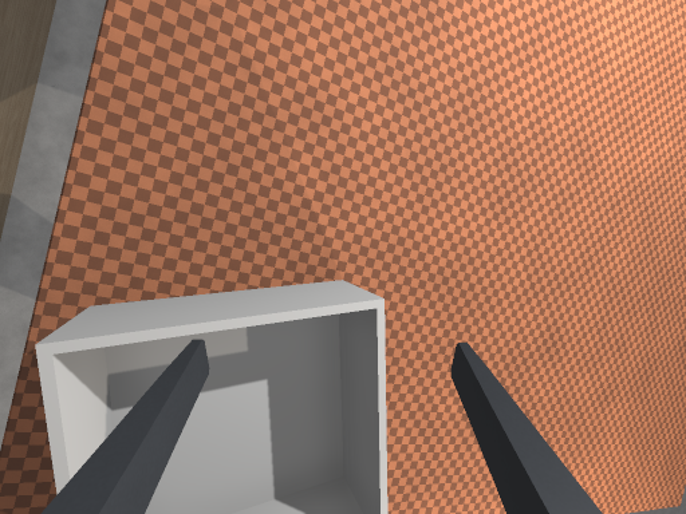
What depth does the camera see the bin @ (255, 404) at? Use a full sentence.
Answer:
The z-distance from the camera to the bin @ (255, 404) is 30.6 centimetres.
What depth does the camera see the surface at (623, 260) at? Use a full sentence.
Answer:
The z-distance from the camera to the surface at (623, 260) is 49.4 centimetres.
What depth does the camera see the surface at (113, 16) at? Use a full sentence.
Answer:
The z-distance from the camera to the surface at (113, 16) is 24.1 centimetres.
What depth does the camera see the surface at (618, 146) at? Use a full sentence.
Answer:
The z-distance from the camera to the surface at (618, 146) is 46.3 centimetres.
What depth does the camera see the surface at (659, 54) at? Use a full sentence.
Answer:
The z-distance from the camera to the surface at (659, 54) is 47.7 centimetres.
What depth does the camera see the surface at (125, 360) at? Use a full sentence.
Answer:
The z-distance from the camera to the surface at (125, 360) is 26.3 centimetres.
